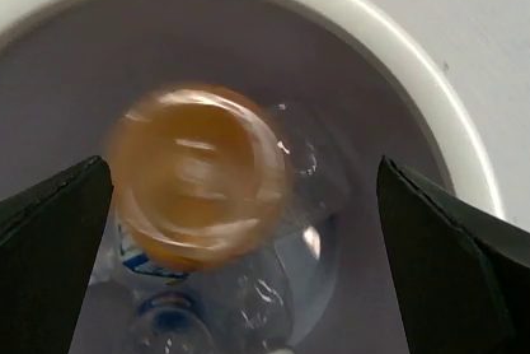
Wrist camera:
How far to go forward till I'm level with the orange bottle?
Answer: approximately 33mm
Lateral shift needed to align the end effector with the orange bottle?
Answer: left 22mm
